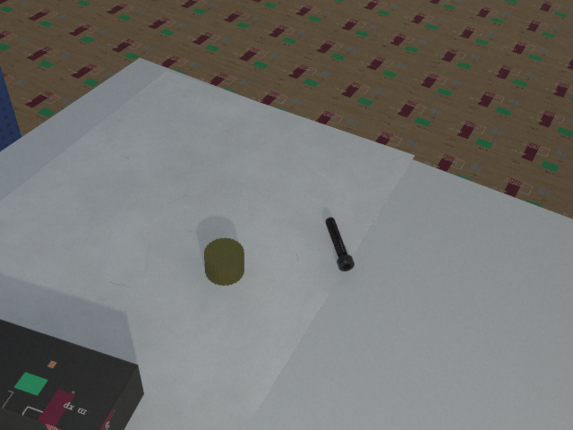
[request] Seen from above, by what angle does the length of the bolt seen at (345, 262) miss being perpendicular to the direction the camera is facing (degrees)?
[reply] 78 degrees
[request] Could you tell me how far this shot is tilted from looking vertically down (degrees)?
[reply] 46 degrees
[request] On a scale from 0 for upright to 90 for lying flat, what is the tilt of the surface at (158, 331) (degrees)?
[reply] 90 degrees
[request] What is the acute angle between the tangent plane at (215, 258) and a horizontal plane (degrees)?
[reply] 0 degrees
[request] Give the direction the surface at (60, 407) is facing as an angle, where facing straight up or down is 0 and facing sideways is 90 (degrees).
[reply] 0 degrees
